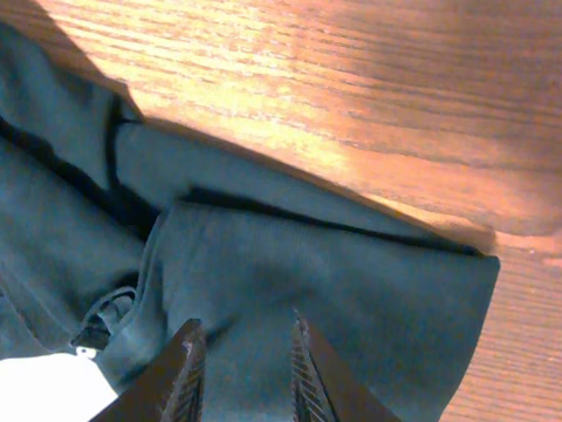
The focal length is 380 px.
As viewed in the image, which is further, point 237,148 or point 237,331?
point 237,148

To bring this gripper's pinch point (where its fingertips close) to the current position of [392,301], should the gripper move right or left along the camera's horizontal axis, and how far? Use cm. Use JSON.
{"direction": "right", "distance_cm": 6.9}

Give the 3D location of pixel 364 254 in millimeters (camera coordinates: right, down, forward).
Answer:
(46, 24, 215)

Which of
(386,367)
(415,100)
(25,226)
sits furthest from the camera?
(415,100)

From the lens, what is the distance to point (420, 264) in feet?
0.711

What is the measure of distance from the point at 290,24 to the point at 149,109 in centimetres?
10.0

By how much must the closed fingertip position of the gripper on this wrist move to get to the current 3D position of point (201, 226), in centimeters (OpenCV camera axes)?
(-3.5, -2.6, 10.8)

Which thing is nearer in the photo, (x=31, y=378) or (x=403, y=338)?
(x=403, y=338)

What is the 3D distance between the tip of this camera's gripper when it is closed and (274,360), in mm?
111

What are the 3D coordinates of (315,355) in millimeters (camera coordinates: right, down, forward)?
(7, 28, 75)

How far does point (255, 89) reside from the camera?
228 mm

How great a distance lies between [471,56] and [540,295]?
14.7 centimetres

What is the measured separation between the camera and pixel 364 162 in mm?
232

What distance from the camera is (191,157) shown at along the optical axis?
22.2 centimetres

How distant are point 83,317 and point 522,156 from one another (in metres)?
0.260

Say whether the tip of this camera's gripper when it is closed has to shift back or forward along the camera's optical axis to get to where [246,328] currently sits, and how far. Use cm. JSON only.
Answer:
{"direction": "forward", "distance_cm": 10.5}

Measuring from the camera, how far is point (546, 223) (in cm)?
23.5

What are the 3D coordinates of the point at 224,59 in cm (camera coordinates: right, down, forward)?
(-3.5, -9.2, 22.7)

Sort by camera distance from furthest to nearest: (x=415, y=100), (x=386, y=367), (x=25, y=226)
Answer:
(x=415, y=100) → (x=386, y=367) → (x=25, y=226)

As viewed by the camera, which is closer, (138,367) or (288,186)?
(138,367)

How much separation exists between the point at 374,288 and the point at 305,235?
0.048m

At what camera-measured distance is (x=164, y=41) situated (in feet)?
0.740

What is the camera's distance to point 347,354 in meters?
0.208

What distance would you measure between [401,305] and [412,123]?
0.105 m

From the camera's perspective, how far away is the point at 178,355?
7.1 cm

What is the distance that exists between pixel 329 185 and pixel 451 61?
10.0 cm

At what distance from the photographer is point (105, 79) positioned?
8.93 inches
